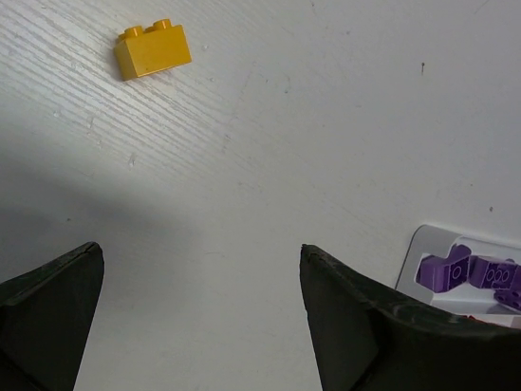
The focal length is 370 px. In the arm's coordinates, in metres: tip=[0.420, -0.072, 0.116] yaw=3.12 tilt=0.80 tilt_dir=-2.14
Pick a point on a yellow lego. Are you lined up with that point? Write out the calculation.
Yellow lego: at (156, 49)
Spot straight below the gripper: (131, 204)
Gap right in the picture ≈ 0.008 m
Gap up in the picture ≈ 0.087 m
Picture right, in the arm's axes = (cos(yaw), sin(yaw)) = (cos(3.12), sin(3.12)) = (-1.000, 0.022)
Picture up, in the arm's axes = (-sin(yaw), cos(yaw)) = (-0.022, -1.000)
Move = gap right · picture right + gap up · picture up = 0.008 · (-1.000, 0.022) + 0.087 · (-0.022, -1.000) = (-0.010, -0.087) m
Target = tip + move = (0.420, -0.072) + (-0.010, -0.087) = (0.410, -0.159) m
Length of the move = √((-0.010)² + (-0.087)²) = 0.088 m
Lined up (within 0.02 m)? 0.088 ≥ 0.02, so no
